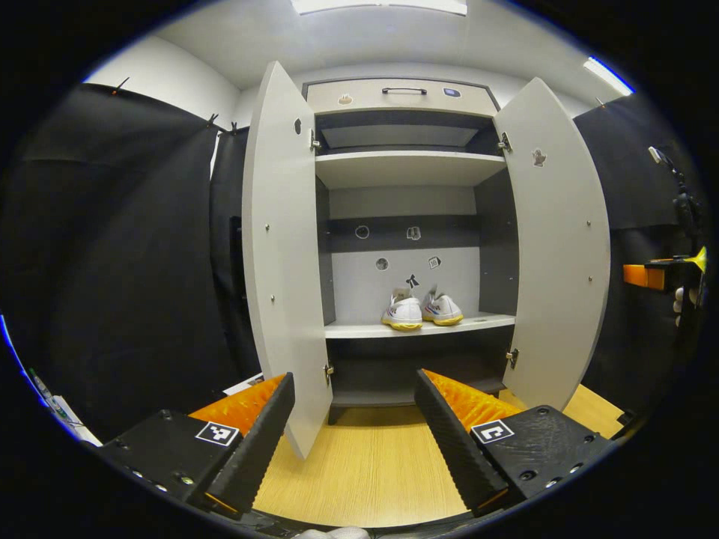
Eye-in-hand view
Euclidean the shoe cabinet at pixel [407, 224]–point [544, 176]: 47.4 cm
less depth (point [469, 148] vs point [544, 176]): Point [544, 176]
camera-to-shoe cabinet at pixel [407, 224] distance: 75.5 cm
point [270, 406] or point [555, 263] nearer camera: Point [270, 406]
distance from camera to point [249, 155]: 23.2 cm
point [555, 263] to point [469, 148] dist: 54.6 cm
